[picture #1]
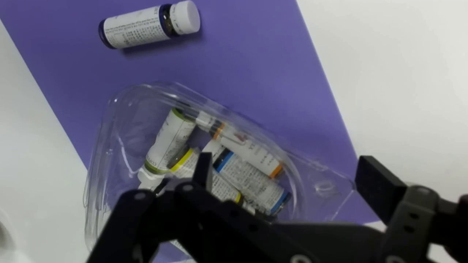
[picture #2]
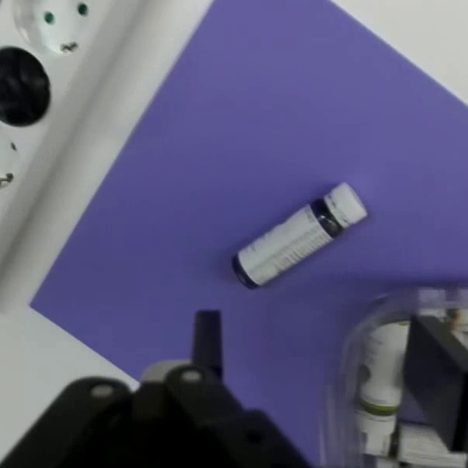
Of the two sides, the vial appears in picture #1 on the left.
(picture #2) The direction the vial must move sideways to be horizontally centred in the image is left.
